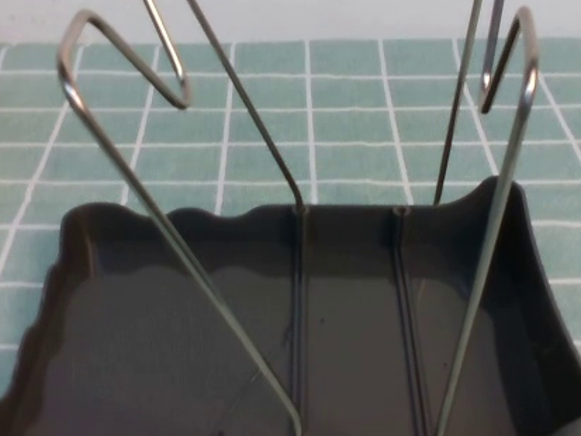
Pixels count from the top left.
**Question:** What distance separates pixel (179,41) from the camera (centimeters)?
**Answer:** 60.2

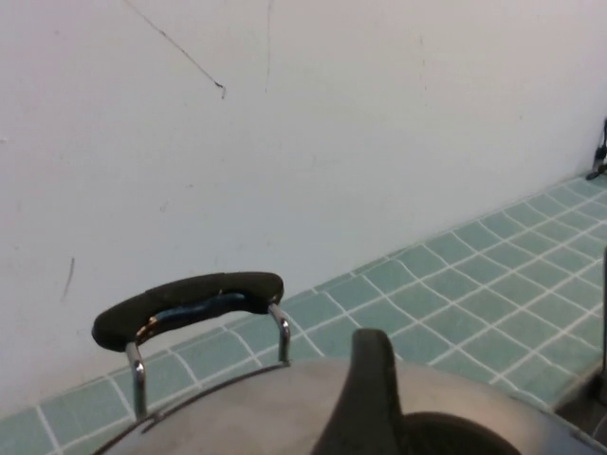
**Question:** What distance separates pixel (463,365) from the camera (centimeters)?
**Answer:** 53.5

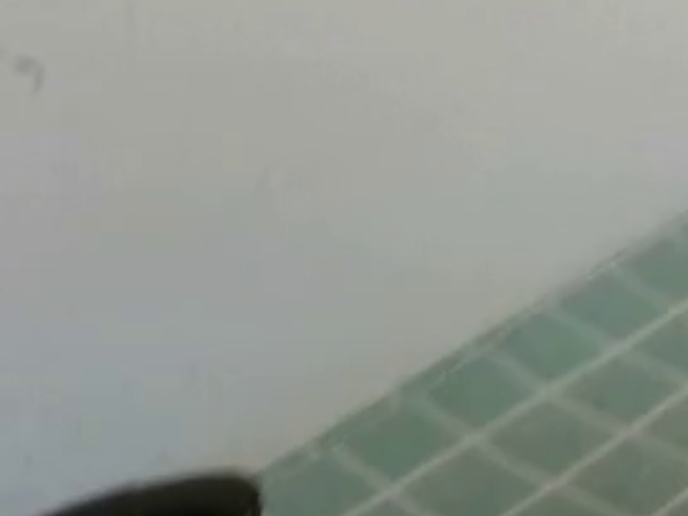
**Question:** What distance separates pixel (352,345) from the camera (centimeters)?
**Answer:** 62.6

